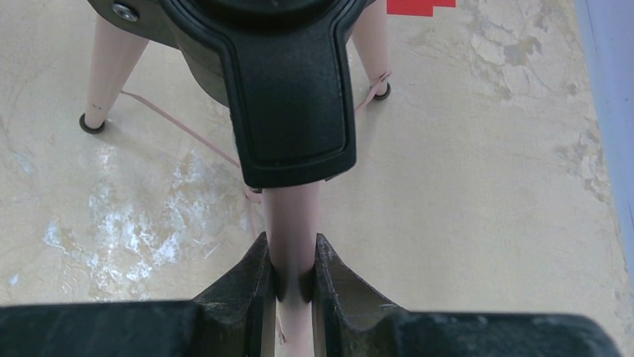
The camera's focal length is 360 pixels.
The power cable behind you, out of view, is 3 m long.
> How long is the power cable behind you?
The power cable is 3 m long.
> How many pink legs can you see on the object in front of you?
You can see three pink legs.
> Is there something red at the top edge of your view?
Yes, there is something red at the top edge.
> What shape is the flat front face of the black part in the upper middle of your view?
A rounded rectangle
